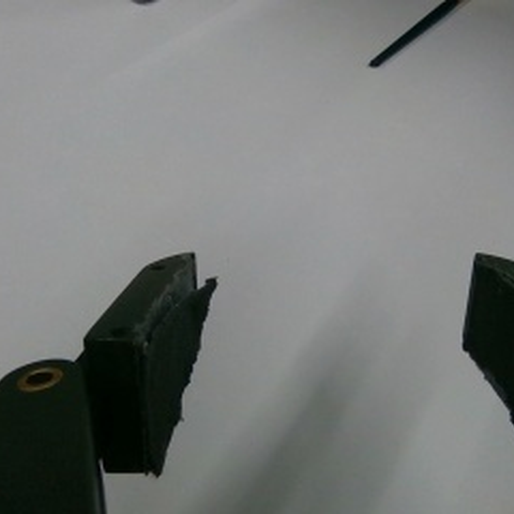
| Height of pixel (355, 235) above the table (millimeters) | 0 |
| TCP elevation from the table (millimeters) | 64 |
